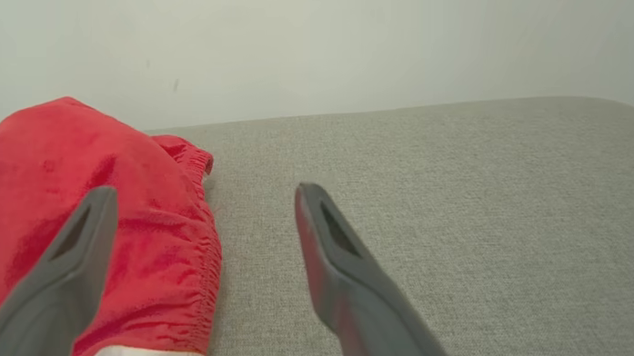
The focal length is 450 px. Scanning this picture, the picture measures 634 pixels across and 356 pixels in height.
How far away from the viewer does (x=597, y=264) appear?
274 mm

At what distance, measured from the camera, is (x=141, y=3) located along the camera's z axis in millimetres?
550

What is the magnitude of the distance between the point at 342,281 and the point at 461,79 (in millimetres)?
612

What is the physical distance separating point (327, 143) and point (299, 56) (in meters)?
0.244

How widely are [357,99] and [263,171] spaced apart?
31.9 centimetres

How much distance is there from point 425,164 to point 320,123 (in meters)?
0.123

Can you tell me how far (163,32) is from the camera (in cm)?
57.0

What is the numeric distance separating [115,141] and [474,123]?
33.5 centimetres

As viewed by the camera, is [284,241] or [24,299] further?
[284,241]

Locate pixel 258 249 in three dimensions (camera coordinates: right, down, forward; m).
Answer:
(-0.036, 0.044, 0.275)

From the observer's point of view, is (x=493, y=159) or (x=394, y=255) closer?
(x=394, y=255)

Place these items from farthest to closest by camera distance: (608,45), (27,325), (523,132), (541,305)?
(608,45) > (523,132) > (541,305) > (27,325)

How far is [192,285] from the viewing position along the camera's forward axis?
0.198 meters

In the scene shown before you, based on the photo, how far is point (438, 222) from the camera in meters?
0.303

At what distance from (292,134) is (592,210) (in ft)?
0.754

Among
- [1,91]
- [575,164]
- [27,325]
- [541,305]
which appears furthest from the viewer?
[1,91]

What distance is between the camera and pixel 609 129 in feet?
1.419

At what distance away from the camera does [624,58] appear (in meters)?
0.658

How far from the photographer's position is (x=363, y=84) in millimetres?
636

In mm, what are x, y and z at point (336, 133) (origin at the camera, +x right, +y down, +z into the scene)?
(16, -42, 426)

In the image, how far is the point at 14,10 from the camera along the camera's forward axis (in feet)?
1.736

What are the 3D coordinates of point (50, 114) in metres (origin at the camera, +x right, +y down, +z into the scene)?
(-0.139, -0.034, 0.213)
